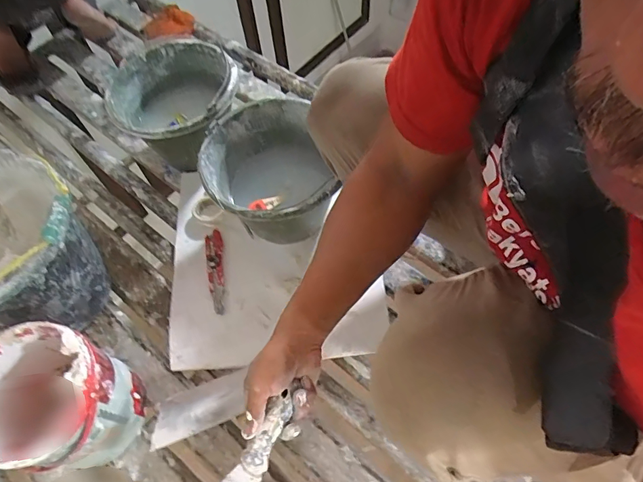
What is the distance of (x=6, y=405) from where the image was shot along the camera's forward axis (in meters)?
0.61

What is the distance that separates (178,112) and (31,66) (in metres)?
0.40

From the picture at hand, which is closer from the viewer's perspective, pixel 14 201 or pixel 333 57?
pixel 14 201

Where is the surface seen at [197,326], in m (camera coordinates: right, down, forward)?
(-0.214, 0.148, 0.701)

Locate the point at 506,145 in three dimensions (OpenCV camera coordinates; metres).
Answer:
(0.108, -0.055, 0.250)

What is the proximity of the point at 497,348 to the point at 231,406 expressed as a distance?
42.6cm

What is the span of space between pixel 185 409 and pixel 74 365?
0.18 meters

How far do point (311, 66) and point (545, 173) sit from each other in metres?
2.70

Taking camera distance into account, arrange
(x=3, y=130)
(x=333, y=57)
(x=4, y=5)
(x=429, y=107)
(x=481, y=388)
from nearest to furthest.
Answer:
(x=481, y=388) → (x=429, y=107) → (x=4, y=5) → (x=3, y=130) → (x=333, y=57)

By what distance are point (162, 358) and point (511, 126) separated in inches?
25.94

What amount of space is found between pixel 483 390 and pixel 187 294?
57.5 centimetres

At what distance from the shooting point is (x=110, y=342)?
71.6 centimetres

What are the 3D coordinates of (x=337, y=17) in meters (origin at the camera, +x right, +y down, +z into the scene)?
(0.094, -1.342, 2.620)

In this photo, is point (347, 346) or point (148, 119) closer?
point (347, 346)

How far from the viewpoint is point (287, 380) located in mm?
460

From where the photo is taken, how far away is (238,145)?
76.6 cm

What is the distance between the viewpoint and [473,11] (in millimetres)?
258

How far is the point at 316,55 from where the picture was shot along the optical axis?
267.2cm

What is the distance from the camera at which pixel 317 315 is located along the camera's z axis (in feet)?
1.55

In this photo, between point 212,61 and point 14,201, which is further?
point 212,61

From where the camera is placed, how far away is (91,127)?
38.82 inches

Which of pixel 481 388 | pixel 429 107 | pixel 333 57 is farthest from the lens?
pixel 333 57

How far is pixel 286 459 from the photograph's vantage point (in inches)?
24.14
